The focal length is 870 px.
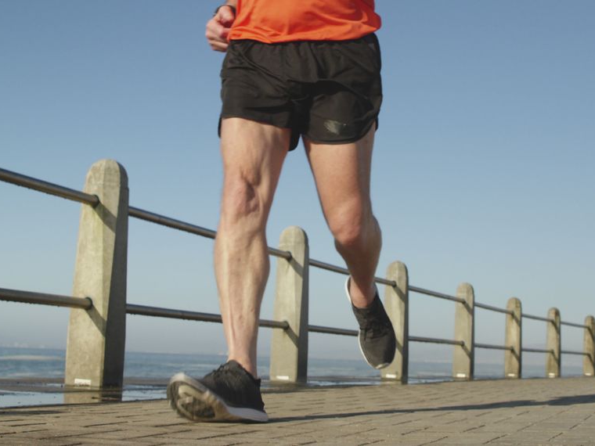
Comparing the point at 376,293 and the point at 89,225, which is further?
the point at 89,225

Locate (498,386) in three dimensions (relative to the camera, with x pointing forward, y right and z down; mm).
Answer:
(6792, 1575, 1281)

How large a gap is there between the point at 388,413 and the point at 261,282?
82 centimetres

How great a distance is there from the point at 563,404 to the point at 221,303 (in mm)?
2150

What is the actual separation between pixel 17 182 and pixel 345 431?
1.93 m

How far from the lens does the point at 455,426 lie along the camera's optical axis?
275 cm

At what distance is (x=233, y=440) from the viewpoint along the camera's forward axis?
2149 mm

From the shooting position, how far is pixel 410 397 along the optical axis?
4470 millimetres

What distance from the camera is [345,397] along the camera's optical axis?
4.30 metres

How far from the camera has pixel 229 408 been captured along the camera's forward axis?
8.27 ft

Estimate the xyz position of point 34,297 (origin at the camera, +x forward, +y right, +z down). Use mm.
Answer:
(3667, -1084, 309)

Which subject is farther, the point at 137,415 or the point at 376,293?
the point at 376,293

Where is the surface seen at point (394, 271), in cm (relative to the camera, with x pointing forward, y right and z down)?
(838, 94, 46)

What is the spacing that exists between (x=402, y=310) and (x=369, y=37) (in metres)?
5.58

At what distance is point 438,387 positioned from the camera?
595 cm

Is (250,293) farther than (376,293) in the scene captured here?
No

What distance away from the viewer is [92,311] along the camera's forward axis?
414 cm

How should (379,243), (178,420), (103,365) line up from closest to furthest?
(178,420)
(379,243)
(103,365)

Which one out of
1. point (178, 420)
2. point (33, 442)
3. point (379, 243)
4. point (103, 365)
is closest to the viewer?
point (33, 442)

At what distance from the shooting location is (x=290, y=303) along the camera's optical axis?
6263mm

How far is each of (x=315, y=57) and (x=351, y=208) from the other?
1.73ft

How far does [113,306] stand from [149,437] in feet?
6.77

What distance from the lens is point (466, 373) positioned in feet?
32.8
